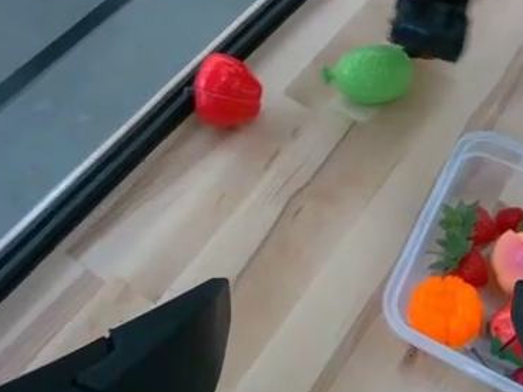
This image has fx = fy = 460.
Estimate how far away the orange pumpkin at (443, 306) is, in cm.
30.5
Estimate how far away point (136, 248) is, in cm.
37.0
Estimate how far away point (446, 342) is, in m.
0.314
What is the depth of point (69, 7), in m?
1.628
